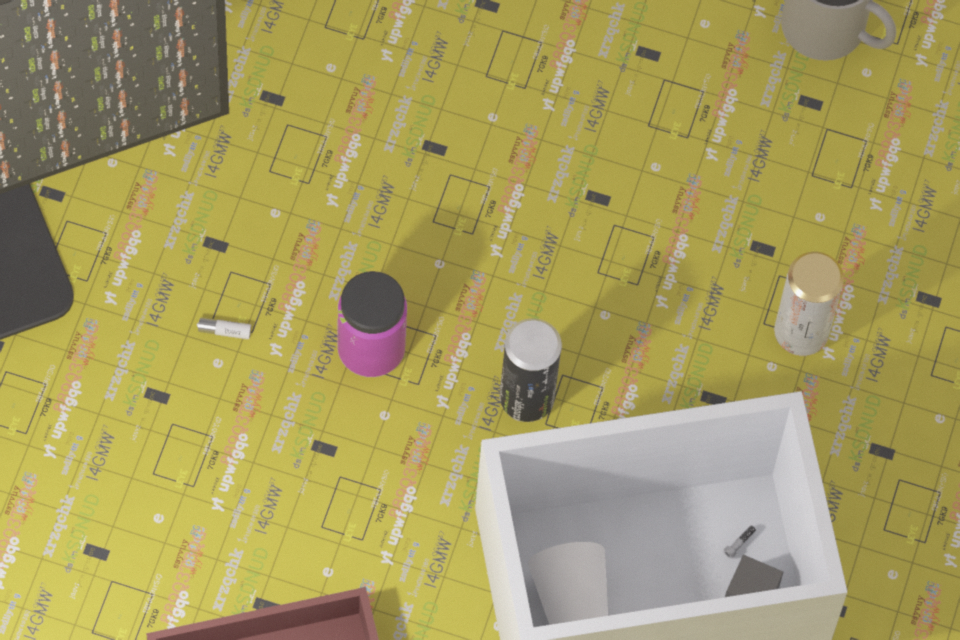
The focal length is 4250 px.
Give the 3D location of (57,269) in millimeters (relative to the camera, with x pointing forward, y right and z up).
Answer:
(4126, -410, 49)

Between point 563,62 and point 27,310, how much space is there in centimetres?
59.4

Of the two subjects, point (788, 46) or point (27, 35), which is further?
point (788, 46)

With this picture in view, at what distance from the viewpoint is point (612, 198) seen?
13.747 feet

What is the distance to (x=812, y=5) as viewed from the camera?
417.1 centimetres

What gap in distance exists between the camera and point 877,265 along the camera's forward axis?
4.171 metres

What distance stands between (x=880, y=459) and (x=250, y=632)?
2.066ft

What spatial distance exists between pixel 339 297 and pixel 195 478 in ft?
0.768

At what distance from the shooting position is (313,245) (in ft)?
13.640

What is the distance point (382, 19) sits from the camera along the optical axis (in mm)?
4262

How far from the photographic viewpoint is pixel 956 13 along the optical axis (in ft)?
14.071

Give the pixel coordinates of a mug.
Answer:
[832, 26]

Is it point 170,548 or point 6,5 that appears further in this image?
point 170,548

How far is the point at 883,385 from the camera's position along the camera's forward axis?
4119 millimetres

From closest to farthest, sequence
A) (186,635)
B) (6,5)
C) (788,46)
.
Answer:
(6,5)
(186,635)
(788,46)

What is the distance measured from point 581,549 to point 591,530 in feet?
0.281

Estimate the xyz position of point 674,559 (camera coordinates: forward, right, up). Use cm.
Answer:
(403.4, 18.4, -22.7)

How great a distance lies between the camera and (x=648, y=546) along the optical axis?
158.99 inches
